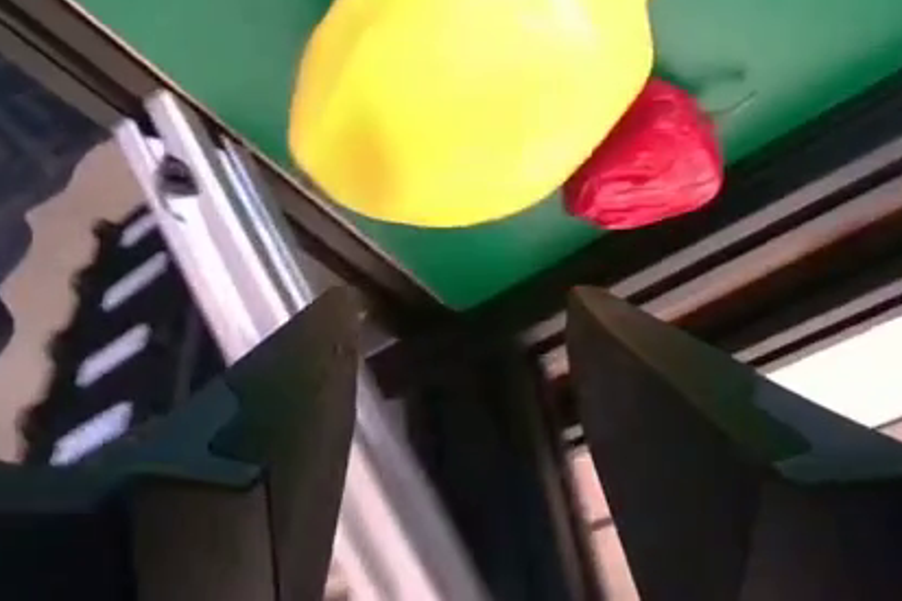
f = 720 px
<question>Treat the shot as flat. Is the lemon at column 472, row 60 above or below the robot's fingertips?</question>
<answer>Above.</answer>
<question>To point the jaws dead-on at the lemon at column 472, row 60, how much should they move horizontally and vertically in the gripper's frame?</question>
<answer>0.1 cm to the left, then 3.7 cm up.</answer>
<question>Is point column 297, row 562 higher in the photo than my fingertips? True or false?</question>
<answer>False.</answer>
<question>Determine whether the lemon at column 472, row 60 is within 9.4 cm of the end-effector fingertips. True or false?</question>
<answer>True.</answer>
